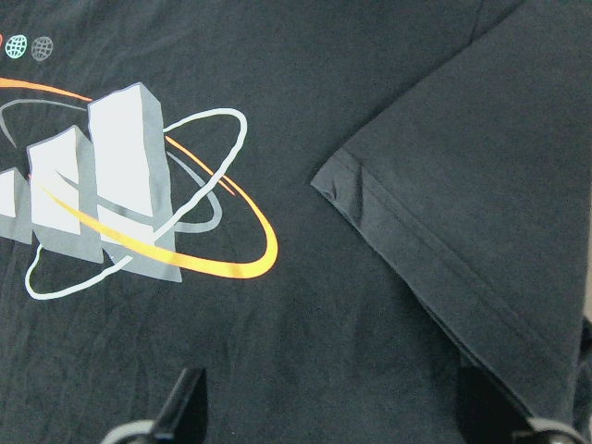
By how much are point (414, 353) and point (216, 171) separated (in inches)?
5.60

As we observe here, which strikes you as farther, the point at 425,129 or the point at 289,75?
the point at 289,75

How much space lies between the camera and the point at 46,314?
250 millimetres

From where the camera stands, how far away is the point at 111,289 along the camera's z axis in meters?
0.245

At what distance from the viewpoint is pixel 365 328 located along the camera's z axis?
20.9 centimetres

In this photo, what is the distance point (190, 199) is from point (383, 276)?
0.380ft

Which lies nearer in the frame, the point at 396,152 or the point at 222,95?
the point at 396,152

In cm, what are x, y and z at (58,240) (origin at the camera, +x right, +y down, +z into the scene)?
(-14.4, 1.2, 25.9)

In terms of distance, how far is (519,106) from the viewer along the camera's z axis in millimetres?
200

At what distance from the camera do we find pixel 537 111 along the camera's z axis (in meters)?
0.198

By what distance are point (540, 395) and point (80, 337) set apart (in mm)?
232

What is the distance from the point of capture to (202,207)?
24.2 cm

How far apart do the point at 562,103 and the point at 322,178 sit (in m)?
0.117

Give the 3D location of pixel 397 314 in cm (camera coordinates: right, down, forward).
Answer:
(4.8, 4.5, 20.6)

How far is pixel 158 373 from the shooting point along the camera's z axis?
0.230m

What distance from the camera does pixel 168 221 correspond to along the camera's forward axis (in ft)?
0.803

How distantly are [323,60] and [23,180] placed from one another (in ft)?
0.665

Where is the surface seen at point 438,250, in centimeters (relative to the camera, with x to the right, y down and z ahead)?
(6.4, 1.3, 19.4)

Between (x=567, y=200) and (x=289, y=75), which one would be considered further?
(x=289, y=75)

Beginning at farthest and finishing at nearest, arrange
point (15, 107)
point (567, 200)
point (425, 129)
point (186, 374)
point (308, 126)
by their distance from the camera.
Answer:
point (15, 107) → point (308, 126) → point (425, 129) → point (567, 200) → point (186, 374)

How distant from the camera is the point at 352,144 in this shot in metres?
0.220

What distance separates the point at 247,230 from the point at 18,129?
175mm

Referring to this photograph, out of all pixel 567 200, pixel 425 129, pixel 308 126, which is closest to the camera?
pixel 567 200
